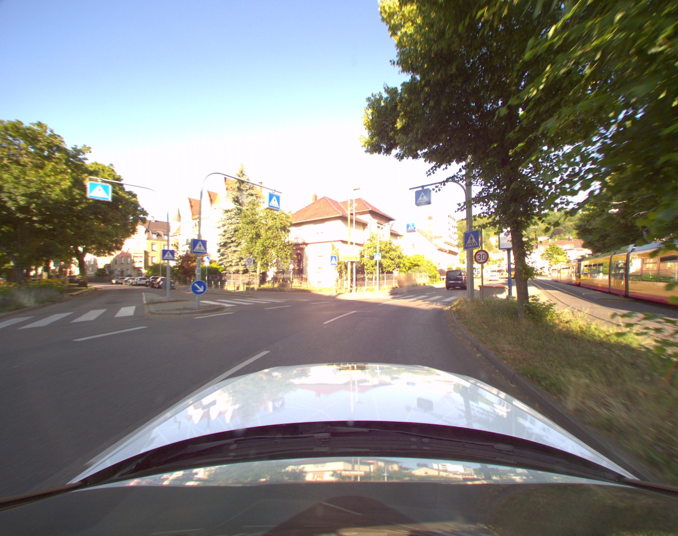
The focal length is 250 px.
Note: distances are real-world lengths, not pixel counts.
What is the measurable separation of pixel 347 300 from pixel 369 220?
46.9ft

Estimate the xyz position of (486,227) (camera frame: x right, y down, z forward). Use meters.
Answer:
(4.31, -1.18, 7.68)

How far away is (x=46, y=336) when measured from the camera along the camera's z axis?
673 cm

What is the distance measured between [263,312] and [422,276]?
104ft

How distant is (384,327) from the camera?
7345 mm

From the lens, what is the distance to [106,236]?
25154mm

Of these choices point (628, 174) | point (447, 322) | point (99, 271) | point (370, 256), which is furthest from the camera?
point (99, 271)

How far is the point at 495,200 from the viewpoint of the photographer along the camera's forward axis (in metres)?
6.94

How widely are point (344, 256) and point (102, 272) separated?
260 ft

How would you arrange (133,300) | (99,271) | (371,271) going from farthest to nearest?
(99,271) > (371,271) > (133,300)

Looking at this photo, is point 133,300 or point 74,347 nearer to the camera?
point 74,347

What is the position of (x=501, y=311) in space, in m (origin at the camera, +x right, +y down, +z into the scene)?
(4.81, 1.35, 7.72)

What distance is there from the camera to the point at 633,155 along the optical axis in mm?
2390

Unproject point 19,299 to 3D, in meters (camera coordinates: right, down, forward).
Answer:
(-16.18, 1.64, 12.66)

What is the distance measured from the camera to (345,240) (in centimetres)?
2626

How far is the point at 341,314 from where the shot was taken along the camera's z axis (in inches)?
385

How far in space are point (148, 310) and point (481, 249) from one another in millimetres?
15176

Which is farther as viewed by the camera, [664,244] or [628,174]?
[664,244]

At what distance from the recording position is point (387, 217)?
31.7 m

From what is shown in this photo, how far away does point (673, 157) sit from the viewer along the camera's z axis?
2.03 meters

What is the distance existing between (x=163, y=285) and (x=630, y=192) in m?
38.3

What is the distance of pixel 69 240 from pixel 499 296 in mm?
29394

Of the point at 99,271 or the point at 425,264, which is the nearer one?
the point at 425,264
